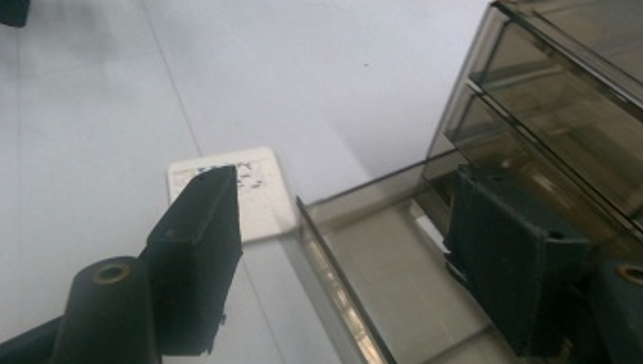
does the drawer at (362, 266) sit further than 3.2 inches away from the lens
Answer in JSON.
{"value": true}
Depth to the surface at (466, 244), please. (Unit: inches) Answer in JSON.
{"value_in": 3.7}
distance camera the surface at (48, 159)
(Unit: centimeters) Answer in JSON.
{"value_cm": 21.8}
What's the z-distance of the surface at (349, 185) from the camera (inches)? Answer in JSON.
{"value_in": 8.7}
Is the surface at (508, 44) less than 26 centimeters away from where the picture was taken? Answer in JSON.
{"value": true}
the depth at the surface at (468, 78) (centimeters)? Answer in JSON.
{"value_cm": 17.2}
